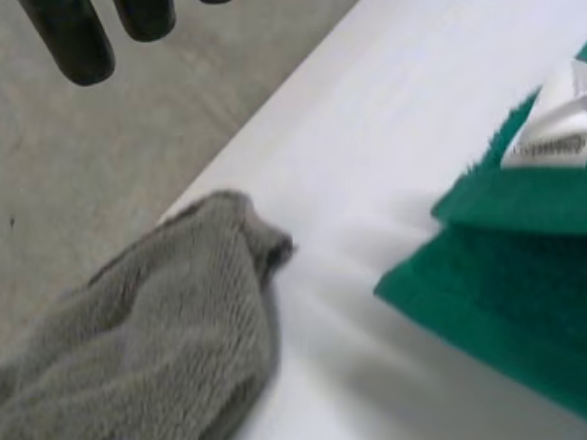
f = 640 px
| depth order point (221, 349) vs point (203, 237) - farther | point (203, 237) |
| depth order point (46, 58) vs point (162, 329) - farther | point (46, 58) |
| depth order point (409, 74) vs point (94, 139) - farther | point (94, 139) |
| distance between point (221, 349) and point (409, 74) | 22.0 cm |
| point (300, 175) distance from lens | 41.1 cm |
